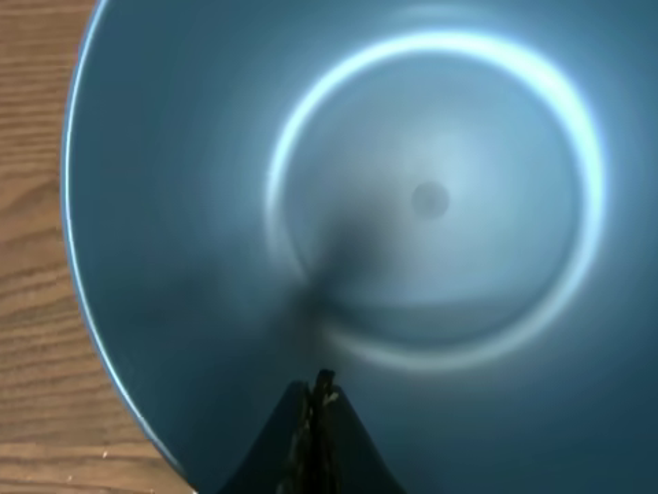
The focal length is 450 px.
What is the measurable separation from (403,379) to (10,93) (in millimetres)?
208

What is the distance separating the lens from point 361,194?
5.83 inches

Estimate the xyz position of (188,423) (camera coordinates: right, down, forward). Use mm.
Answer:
(-31, 39, 97)

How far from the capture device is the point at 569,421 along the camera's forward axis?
0.12m

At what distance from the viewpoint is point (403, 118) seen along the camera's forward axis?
0.478 feet

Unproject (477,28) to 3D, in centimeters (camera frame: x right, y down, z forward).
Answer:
(4.6, -6.8, 13.8)

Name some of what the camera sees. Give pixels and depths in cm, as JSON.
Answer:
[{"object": "bowl", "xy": [429, 206], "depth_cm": 14.9}]

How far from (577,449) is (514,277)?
0.05m

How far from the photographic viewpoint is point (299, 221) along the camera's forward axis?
147 mm

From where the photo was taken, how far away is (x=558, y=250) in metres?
0.15

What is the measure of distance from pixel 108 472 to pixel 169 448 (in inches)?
5.24

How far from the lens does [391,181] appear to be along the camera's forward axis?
148 mm

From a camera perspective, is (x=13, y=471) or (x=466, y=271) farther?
(x=13, y=471)

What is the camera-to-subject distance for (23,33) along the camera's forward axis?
19.6cm

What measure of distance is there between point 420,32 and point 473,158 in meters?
0.04

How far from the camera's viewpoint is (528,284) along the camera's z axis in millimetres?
148

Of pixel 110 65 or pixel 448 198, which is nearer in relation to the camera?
pixel 110 65
